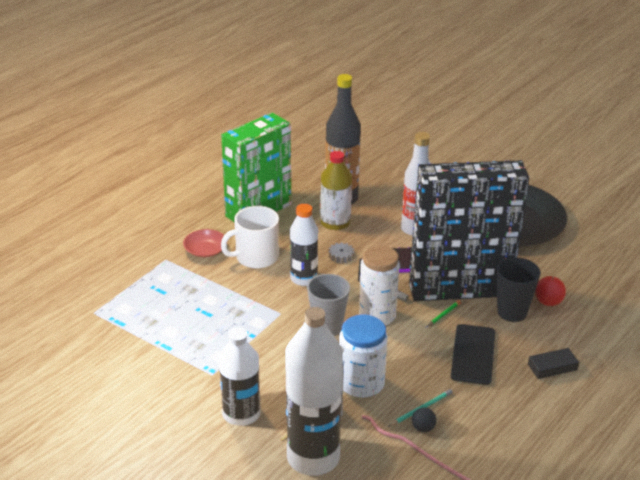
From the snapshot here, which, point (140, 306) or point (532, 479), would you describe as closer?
point (532, 479)

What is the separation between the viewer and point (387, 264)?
194.8 centimetres

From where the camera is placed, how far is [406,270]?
2167mm

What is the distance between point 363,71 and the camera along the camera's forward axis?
113.60 inches

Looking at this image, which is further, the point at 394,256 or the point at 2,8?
the point at 2,8

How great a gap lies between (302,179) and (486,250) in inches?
22.48

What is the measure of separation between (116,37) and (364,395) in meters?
1.592

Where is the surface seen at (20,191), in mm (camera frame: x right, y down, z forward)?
(-678, -110, 2396)

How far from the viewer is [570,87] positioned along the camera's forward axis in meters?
2.825

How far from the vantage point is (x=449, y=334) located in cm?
201.9

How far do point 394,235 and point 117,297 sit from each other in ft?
1.975

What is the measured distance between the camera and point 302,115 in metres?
2.688

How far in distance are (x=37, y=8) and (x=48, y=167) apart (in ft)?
2.996

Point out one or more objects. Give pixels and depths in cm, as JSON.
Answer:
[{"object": "bottle", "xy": [345, 132], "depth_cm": 225.2}, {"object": "gear", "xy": [341, 253], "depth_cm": 219.6}]

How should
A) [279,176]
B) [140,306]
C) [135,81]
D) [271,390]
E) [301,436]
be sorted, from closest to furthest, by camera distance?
[301,436] < [271,390] < [140,306] < [279,176] < [135,81]

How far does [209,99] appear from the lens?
2.750m

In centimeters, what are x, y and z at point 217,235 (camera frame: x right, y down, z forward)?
(-21.7, -1.0, 224.2)

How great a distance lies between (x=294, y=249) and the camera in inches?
82.27
